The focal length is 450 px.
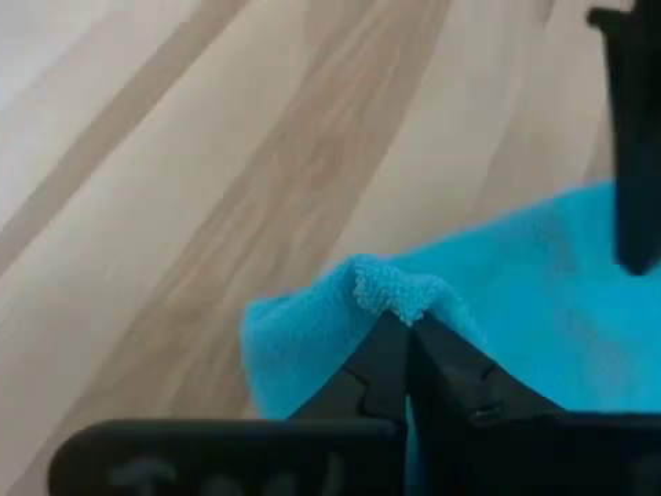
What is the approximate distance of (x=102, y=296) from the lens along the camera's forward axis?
14.9 cm

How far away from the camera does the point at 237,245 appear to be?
162 millimetres

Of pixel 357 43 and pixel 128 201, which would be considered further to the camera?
pixel 357 43

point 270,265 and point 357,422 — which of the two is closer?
point 357,422

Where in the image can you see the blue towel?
(369, 298)

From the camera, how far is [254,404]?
144 mm

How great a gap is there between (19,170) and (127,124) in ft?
0.128

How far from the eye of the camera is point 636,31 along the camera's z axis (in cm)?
10.8

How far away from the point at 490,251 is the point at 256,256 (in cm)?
9.0

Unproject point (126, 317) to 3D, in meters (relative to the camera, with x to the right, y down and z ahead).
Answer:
(-0.066, 0.023, 0.148)

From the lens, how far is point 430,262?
168 mm

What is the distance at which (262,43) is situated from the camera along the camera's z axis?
0.198 meters

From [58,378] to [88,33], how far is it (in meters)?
0.136

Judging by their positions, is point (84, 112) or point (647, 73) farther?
point (84, 112)

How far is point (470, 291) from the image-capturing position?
0.541ft

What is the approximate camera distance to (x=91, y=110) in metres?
0.173

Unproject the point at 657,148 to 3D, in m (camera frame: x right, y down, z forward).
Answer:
(0.091, -0.028, 0.118)

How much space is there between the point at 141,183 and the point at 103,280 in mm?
37
